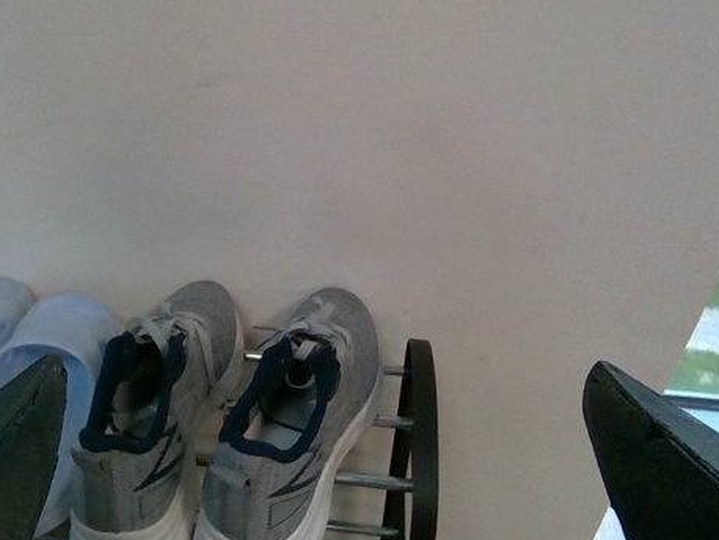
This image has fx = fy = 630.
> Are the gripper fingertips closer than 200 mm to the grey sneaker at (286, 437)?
No
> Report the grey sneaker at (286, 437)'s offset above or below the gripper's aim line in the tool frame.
247 mm down
